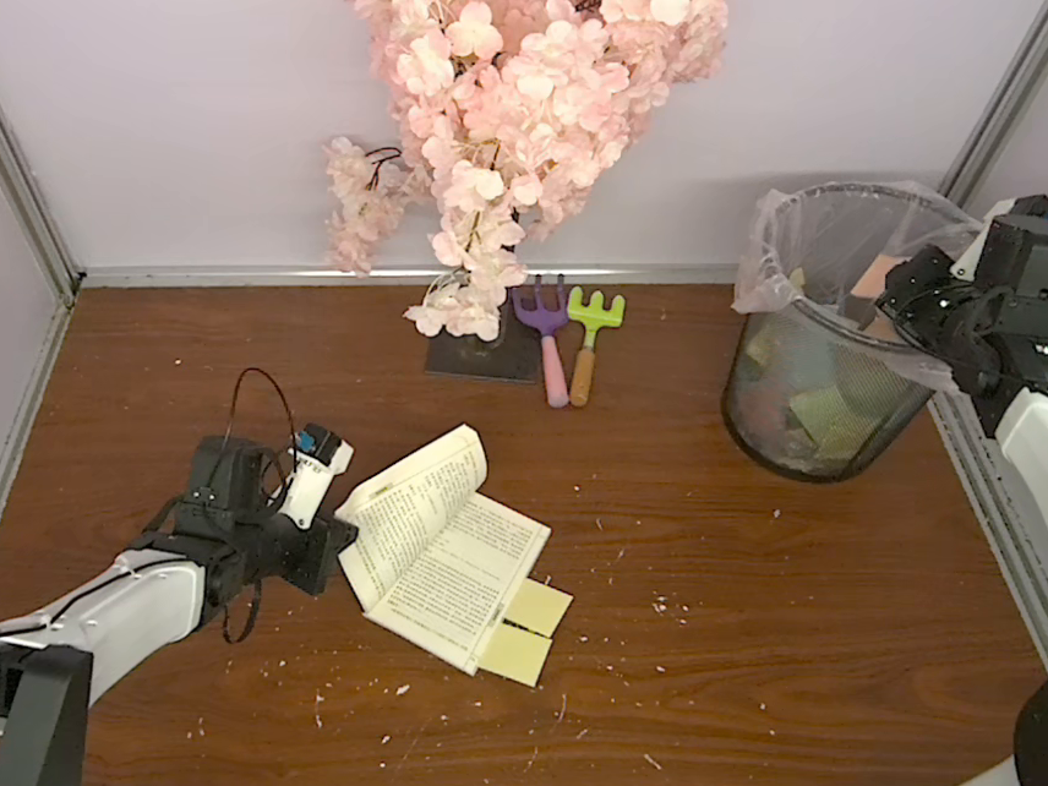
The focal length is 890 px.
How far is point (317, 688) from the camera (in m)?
0.876
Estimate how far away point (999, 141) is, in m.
1.056
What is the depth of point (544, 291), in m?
1.214
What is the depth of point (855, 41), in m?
1.001
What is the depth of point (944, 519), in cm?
99.4
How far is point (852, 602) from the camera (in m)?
0.920
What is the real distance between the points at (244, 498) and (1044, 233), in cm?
63.6
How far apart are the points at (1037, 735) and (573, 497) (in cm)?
55.9
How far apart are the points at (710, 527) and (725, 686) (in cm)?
18.1
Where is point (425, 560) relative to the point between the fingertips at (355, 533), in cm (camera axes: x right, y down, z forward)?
7.2, 3.6, 3.5
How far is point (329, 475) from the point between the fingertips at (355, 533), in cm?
10.6
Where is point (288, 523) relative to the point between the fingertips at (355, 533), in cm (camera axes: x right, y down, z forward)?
-5.3, -2.9, -9.9
